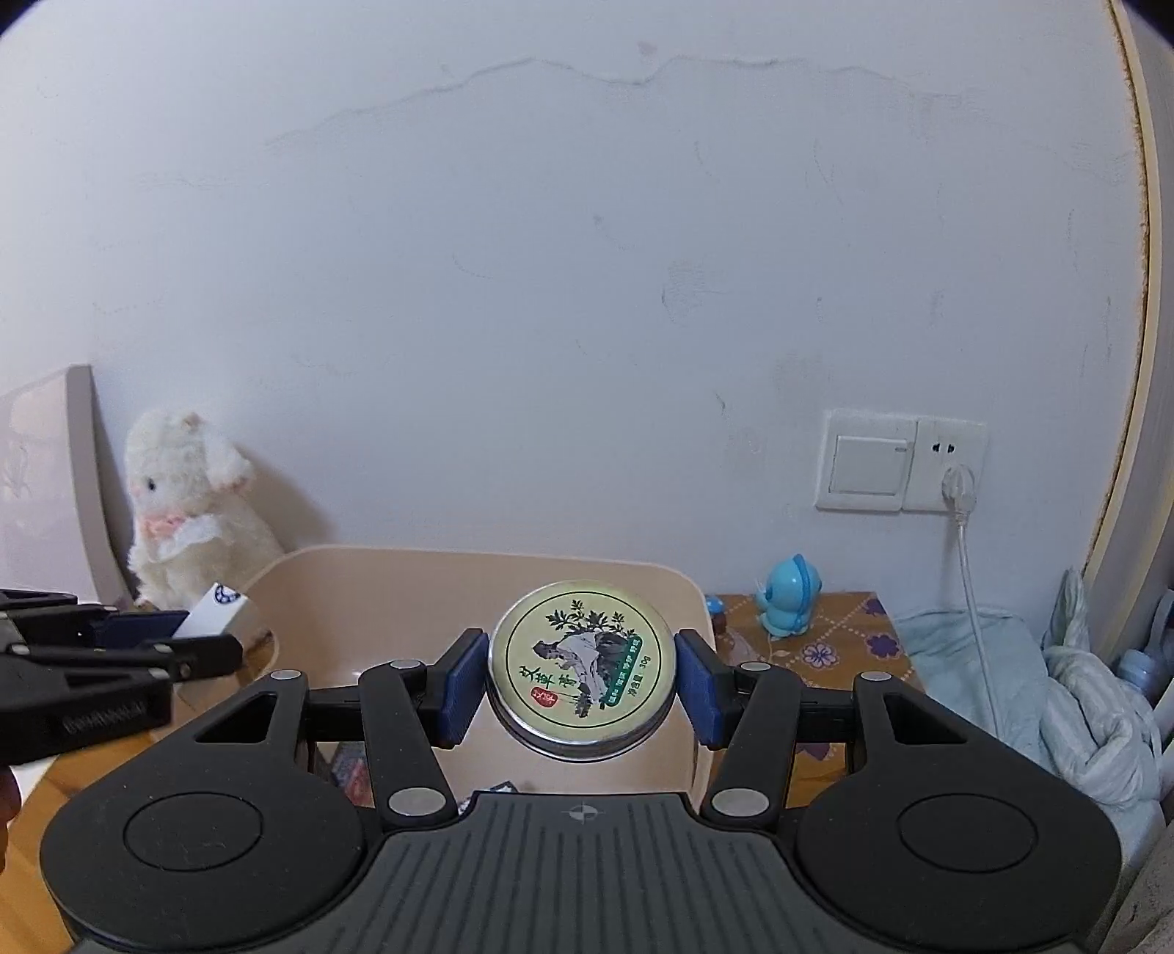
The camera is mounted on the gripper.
The round tin at (580, 657) is approximately 4 centimeters in width.
